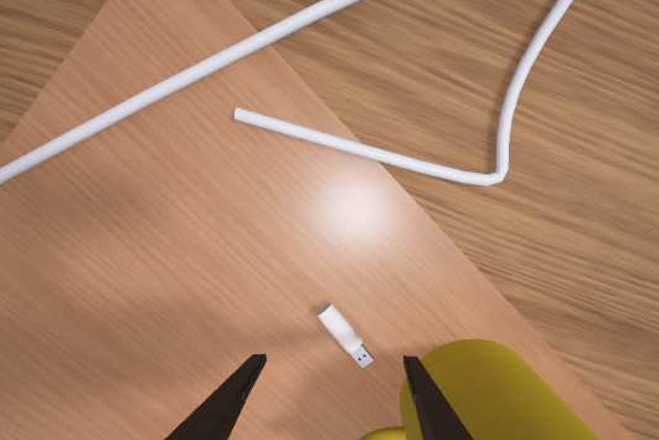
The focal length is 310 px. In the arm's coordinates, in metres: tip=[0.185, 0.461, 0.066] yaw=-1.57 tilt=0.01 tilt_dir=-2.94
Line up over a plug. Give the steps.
Plug: at (345, 333)
Spot straight below the gripper: (338, 330)
Error right in the picture ≈ 0.004 m
Error up in the picture ≈ -0.001 m
Picture right, in the arm's axes = (cos(yaw), sin(yaw)) = (cos(-1.57), sin(-1.57)) = (0.001, -1.000)
Picture up, in the arm's axes = (-sin(yaw), cos(yaw)) = (1.000, 0.001)
Move = error right × picture right + error up × picture up = 0.004 × (0.001, -1.000) + (-0.001) × (1.000, 0.001) = (-0.001, -0.004) m
Goal = tip + move = (0.185, 0.461) + (-0.001, -0.004) = (0.184, 0.457) m
Distance to move = √((-0.001)² + (-0.004)²) = 0.004 m
Lined up before the move (within 0.02 m)? 0.004 < 0.02, so yes
